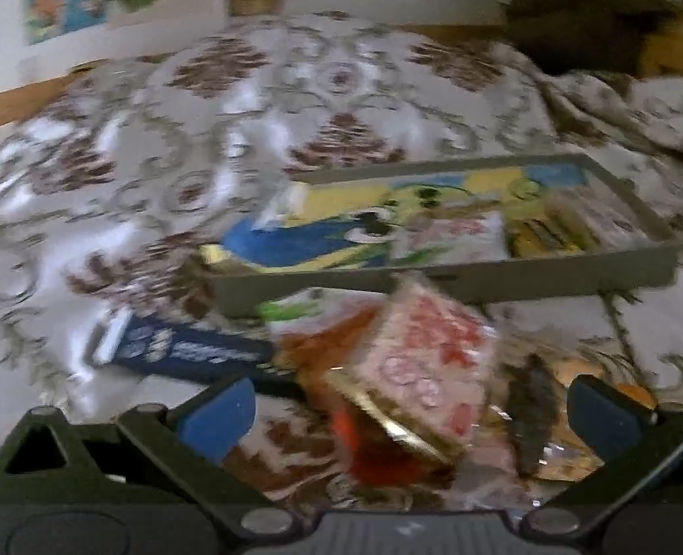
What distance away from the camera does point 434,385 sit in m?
0.236

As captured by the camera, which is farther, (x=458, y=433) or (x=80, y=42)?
(x=80, y=42)

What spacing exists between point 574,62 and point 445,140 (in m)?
0.377

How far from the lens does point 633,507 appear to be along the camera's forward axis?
0.054 metres

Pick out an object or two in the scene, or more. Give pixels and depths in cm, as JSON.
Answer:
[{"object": "pink-and-red packet", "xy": [432, 363], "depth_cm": 24.3}]

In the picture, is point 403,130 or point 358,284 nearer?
point 358,284

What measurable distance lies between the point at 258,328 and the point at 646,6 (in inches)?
28.50

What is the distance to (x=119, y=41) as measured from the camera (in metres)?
1.026

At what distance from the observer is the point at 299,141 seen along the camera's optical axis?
621 millimetres

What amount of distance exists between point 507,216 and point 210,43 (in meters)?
0.619

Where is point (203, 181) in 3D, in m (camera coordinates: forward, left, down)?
(0.558, 0.165, -0.112)

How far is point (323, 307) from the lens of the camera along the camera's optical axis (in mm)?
304

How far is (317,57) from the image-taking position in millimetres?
716

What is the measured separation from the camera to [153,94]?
67.7 cm

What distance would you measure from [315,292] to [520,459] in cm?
16.4

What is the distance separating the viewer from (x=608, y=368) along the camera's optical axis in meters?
0.259

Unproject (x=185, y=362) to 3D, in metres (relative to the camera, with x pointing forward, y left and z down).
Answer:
(0.276, 0.093, 0.050)
